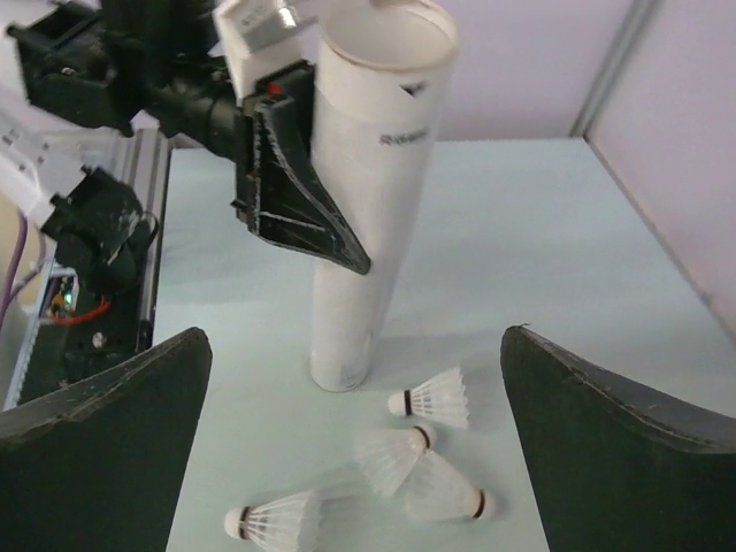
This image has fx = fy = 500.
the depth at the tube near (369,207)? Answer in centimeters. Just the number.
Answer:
30.1
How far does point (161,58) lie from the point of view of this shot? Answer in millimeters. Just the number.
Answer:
310
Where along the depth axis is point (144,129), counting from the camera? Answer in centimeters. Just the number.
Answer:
77.7
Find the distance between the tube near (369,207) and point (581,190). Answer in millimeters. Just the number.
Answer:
607
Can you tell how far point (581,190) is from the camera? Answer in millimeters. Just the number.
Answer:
796
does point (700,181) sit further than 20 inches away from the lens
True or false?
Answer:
True
